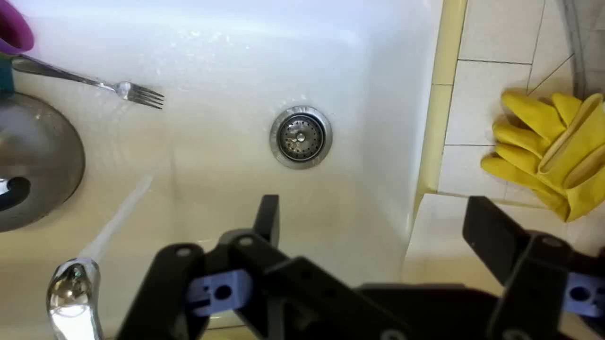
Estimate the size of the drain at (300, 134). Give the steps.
Physical size ≈ 11.0 cm
Edges: (300, 106), (300, 168)
Size in the image = 168 - 106 = 62 px
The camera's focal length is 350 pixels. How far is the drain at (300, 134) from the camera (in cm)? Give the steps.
Distance = focal length × physical size / size in the image = 350 × 11.0 / 62 = 62.1 cm
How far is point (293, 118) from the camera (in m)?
0.593
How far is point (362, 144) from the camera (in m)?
0.618
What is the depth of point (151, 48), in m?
0.520
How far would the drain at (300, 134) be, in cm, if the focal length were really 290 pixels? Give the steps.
Distance = focal length × physical size / size in the image = 290 × 11.0 / 62 = 51.5 cm
